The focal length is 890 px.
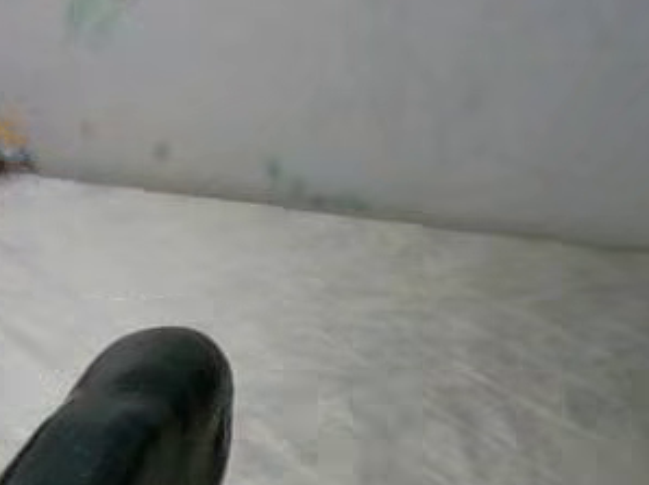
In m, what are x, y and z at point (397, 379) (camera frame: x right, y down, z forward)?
(0.080, 0.152, 0.968)

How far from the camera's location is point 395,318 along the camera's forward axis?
1.121 m

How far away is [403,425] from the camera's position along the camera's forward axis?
2.889 ft

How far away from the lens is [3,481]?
7.2 centimetres

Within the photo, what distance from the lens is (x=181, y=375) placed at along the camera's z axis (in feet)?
0.300

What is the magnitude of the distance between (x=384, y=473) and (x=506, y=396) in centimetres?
21.1

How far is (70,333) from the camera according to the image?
101.2 centimetres

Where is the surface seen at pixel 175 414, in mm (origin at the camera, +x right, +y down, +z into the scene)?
(-14, 16, 84)

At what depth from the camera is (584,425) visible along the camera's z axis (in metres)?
0.901

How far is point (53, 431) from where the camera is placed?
79mm

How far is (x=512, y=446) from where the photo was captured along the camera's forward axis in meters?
0.855

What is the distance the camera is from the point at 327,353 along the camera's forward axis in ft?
3.321

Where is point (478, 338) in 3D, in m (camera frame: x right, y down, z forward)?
(0.190, 0.119, 1.084)

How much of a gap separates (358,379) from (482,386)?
0.139 m
